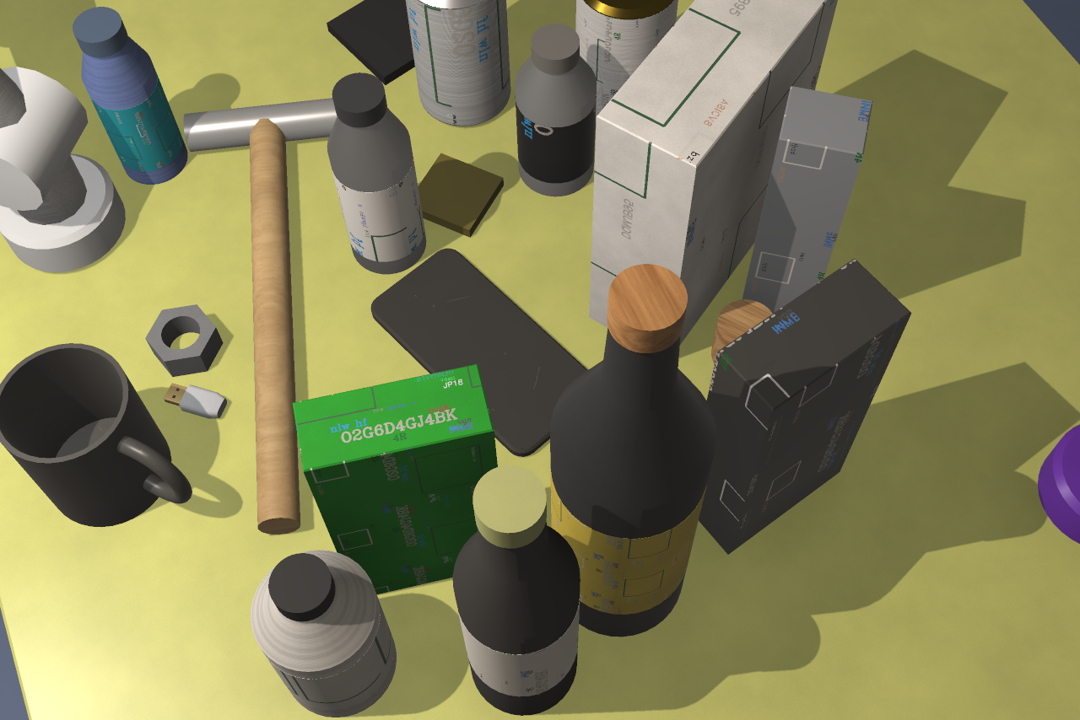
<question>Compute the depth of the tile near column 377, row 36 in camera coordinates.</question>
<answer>947 mm</answer>
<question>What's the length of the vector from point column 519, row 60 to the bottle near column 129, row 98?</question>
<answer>282 mm</answer>
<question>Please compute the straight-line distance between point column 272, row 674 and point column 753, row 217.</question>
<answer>405 mm</answer>
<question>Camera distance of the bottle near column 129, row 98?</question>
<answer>819 mm</answer>
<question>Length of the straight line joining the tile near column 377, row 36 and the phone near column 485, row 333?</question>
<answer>269 mm</answer>
